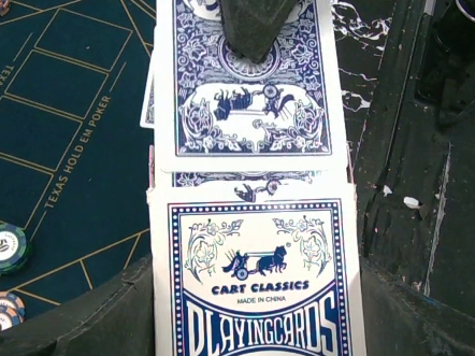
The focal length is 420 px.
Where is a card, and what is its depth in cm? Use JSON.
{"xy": [242, 114], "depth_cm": 13.7}
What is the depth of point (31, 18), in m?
0.463
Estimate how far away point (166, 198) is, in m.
0.127
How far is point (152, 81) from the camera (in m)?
0.452
